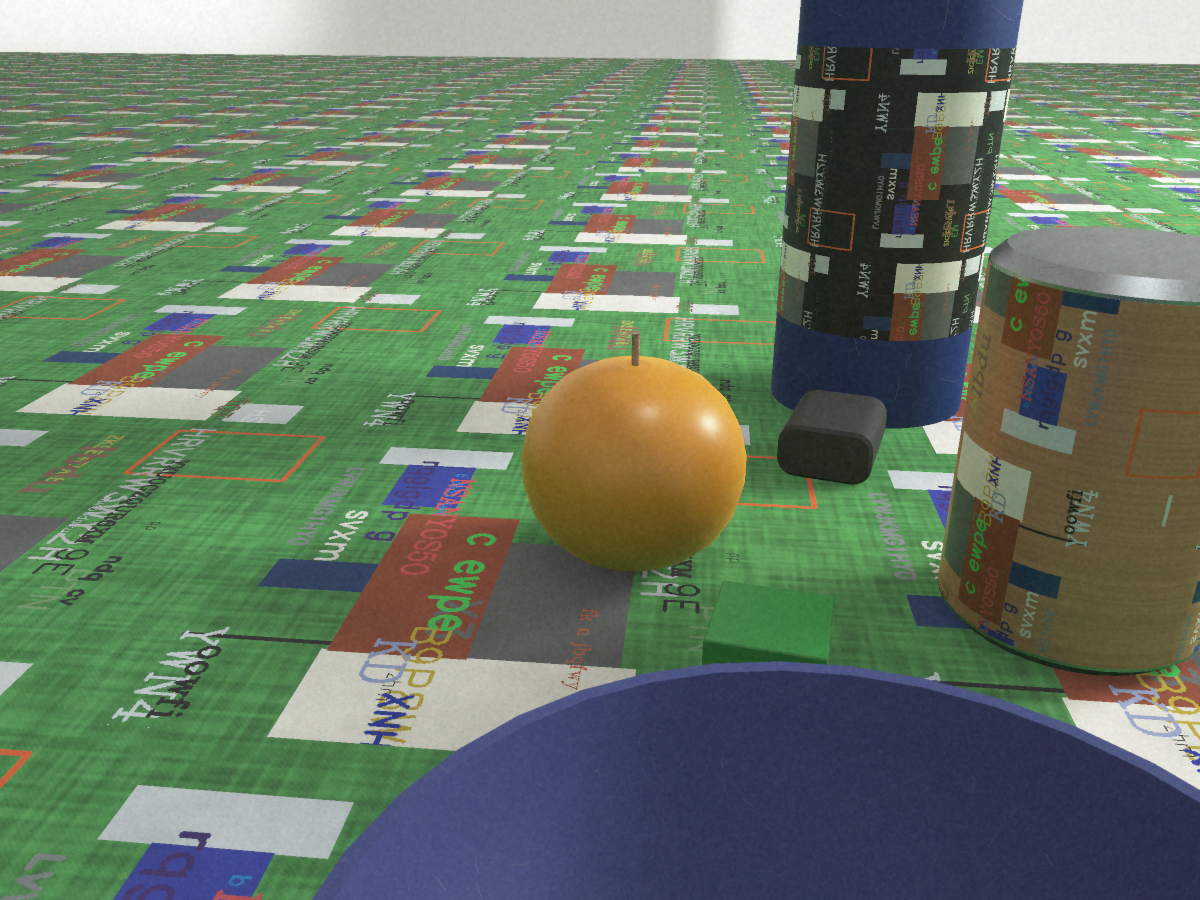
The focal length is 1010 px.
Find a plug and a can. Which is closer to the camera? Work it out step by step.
Plug: at (832, 437), depth ≈ 38.4 cm
Can: at (1082, 453), depth ≈ 25.3 cm
Depths: 25.3 < 38.4
Closer: can
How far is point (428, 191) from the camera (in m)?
1.034
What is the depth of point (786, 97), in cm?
229.2
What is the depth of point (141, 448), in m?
0.418
